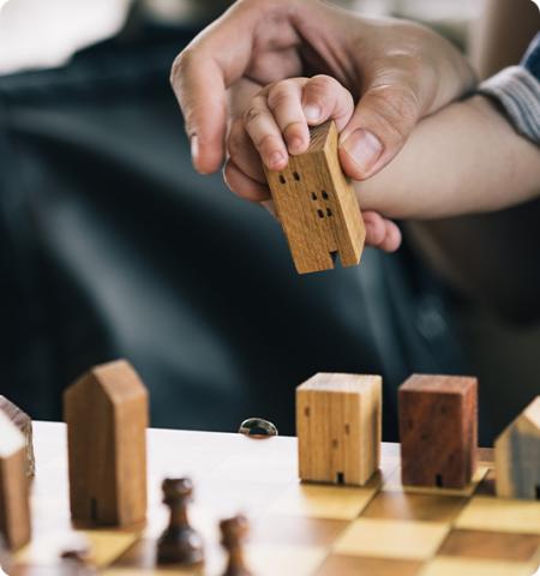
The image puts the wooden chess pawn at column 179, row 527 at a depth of 59.7 centimeters.
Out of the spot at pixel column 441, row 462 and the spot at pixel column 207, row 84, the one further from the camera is the spot at pixel column 207, row 84.
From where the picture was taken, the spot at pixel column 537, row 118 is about 88.2 centimeters away.
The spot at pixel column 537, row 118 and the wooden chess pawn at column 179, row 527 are 38.3 centimeters apart.
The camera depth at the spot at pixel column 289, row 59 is 84.6 centimeters.
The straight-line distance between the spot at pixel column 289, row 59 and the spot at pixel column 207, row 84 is 9.0 centimeters.
